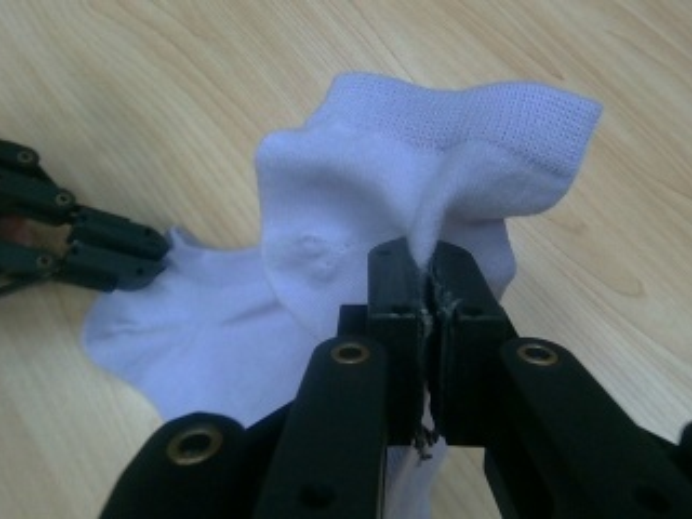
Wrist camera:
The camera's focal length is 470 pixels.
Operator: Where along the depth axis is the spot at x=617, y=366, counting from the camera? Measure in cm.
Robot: 21.9
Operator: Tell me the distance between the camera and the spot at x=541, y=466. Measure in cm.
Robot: 5.5
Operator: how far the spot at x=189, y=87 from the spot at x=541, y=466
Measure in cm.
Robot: 27.4
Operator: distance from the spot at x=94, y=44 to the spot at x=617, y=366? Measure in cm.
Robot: 33.7
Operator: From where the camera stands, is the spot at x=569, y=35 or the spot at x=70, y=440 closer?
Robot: spot at x=70, y=440
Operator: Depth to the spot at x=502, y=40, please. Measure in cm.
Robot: 27.6
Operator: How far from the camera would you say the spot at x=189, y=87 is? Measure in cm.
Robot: 27.2
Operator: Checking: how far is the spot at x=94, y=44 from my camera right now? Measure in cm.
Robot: 28.3
